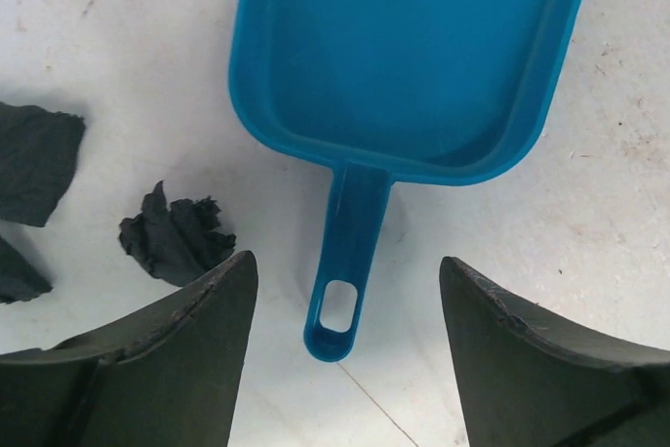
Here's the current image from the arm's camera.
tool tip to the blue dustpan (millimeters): 80
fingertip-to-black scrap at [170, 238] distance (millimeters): 67
